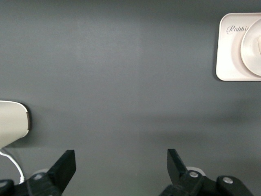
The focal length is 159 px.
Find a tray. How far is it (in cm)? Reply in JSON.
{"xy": [228, 53], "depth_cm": 54.4}
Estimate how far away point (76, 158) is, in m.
0.61
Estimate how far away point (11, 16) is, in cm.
52.8
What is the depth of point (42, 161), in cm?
61.0
